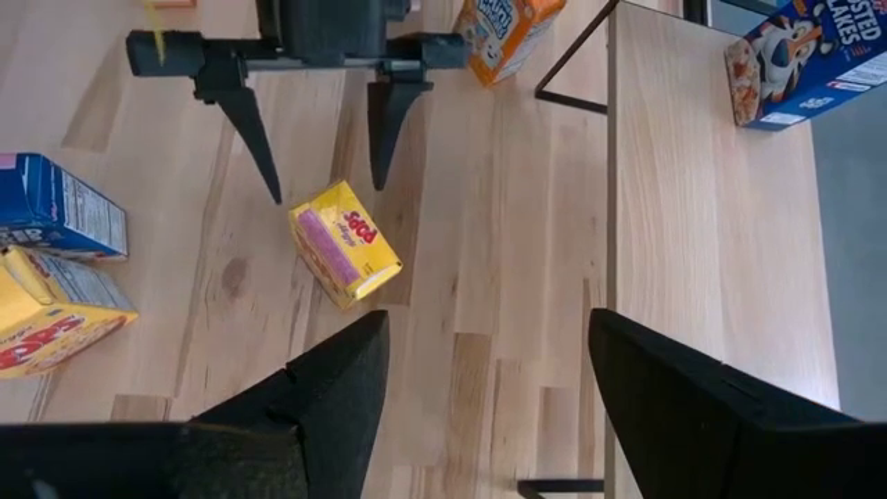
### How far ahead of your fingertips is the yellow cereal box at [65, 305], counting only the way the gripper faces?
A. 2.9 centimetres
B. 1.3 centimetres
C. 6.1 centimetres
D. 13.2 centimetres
D.

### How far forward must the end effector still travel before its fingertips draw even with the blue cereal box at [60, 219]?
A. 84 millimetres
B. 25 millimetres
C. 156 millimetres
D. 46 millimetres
C.

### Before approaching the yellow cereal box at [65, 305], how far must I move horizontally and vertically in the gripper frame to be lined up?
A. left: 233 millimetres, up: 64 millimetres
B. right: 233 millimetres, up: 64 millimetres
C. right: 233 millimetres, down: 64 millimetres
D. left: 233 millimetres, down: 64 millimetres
D.

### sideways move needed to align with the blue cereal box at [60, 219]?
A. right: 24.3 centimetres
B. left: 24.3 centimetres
B.

